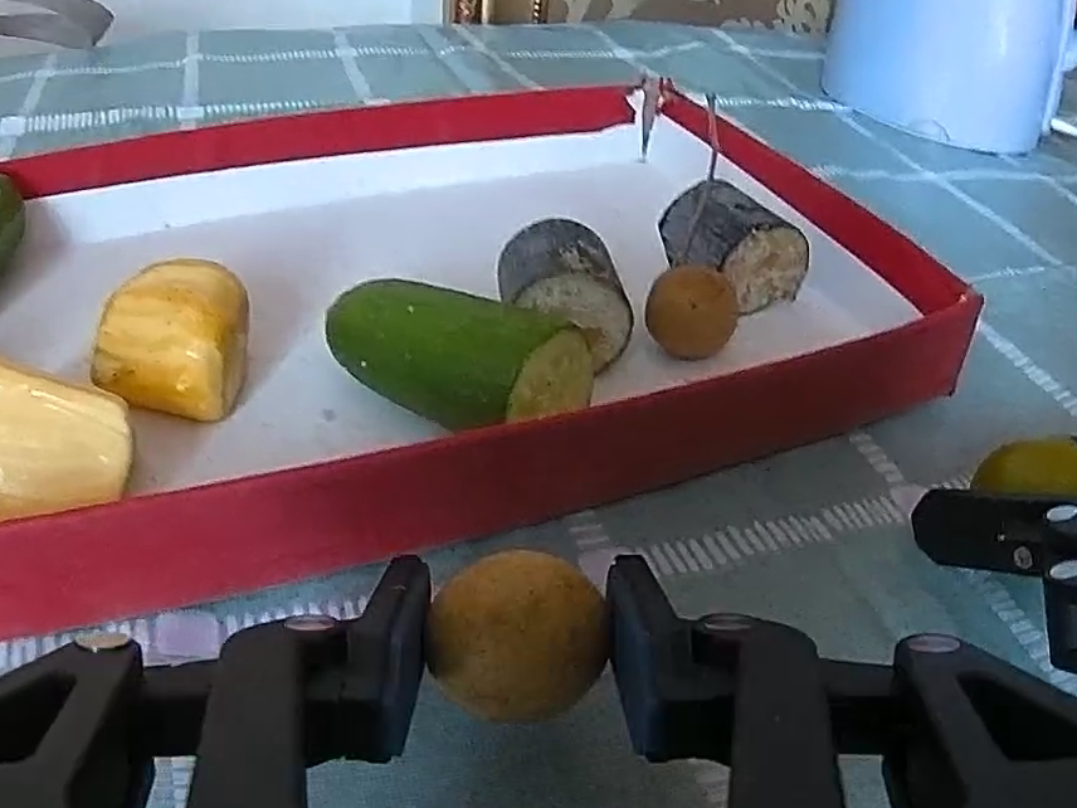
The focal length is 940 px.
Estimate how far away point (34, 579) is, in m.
0.155
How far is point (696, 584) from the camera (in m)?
0.201
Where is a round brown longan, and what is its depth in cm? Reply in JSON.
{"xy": [517, 633], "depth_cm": 13.2}
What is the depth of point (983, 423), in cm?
26.2
